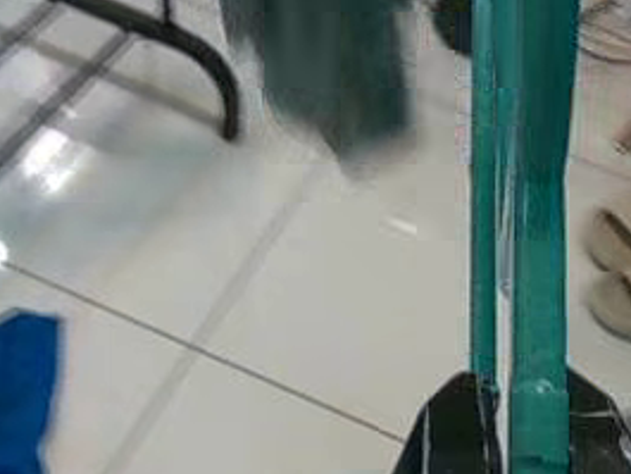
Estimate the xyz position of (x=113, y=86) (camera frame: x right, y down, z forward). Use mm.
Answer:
(-277, -207, 1400)

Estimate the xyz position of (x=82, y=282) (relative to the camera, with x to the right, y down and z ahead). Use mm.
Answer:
(-272, 55, 1182)

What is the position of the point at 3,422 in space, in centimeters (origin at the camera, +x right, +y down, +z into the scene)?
(-32.2, 19.5, 104.6)

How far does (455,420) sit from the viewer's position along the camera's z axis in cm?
8.8

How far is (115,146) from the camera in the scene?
4.353ft

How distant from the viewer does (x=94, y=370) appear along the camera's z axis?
1.109 meters

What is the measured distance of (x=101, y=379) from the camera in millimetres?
1103

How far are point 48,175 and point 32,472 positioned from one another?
16.42 inches

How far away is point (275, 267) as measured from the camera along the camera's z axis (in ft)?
4.017

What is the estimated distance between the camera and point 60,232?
122.5 centimetres

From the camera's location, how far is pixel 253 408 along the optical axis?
3.592 feet

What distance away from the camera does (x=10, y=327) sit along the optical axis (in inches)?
43.86

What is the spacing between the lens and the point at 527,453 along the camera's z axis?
7.9 cm
